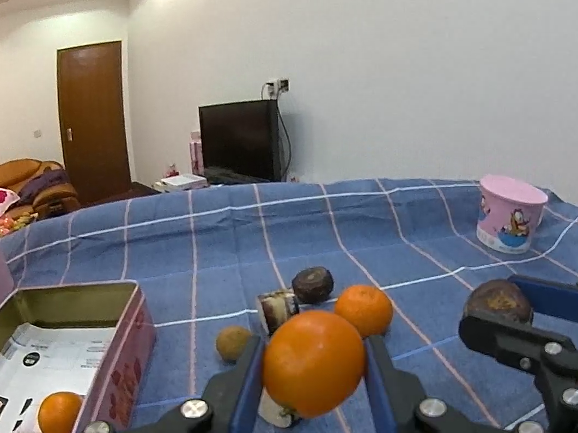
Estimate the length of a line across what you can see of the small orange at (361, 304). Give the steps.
True span ≈ 4.4 cm
Opposite edges: (345, 289), (388, 327)
Span in the image = √((388 − 345)² + (327 − 289)²) = 57 px
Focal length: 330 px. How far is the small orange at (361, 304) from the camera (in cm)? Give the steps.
Distance = focal length × true span ÷ span in the image = 330 × 4.4 ÷ 57 = 25.5 cm
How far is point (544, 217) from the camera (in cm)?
42.7
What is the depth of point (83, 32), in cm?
261.7
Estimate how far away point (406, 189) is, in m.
0.467
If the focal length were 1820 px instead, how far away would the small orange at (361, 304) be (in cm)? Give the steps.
Distance = focal length × true span ÷ span in the image = 1820 × 4.4 ÷ 57 = 140.5 cm
